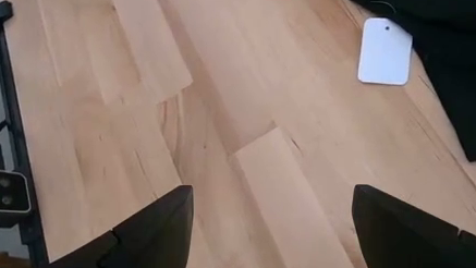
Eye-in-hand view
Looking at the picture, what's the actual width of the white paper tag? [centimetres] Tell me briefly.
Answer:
3.6 cm or so.
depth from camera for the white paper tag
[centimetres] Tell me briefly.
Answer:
Around 26.6 cm.
